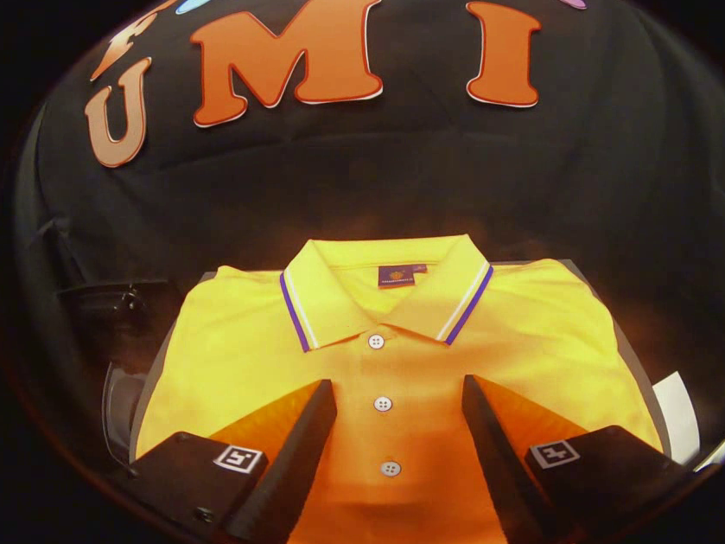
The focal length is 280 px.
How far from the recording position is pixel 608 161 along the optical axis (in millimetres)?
425

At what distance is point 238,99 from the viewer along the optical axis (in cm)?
40.5

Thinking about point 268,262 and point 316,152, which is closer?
point 316,152

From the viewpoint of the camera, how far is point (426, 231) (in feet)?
2.034

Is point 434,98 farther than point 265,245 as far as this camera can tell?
No

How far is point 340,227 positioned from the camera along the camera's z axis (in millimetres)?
623

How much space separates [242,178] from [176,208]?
0.233 meters

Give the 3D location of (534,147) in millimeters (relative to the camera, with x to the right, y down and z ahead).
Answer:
(358, -310, 453)

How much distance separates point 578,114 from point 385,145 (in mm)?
458

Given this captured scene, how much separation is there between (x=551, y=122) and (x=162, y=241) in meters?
1.056

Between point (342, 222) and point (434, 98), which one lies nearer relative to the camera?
point (434, 98)

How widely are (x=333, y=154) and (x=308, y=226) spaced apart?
198mm

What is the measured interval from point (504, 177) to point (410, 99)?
278 millimetres

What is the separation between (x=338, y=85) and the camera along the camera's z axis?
0.398 meters

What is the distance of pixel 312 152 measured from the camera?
502mm

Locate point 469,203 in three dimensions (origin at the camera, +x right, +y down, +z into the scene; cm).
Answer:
(23.3, -17.4, 56.5)

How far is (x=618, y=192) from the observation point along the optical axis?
1.552 ft

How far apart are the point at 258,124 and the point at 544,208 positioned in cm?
67.9

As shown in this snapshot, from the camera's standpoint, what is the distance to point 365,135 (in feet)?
1.558

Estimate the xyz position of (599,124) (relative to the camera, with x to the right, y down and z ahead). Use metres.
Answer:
(0.534, -0.405, 0.367)

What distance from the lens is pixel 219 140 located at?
1.543ft
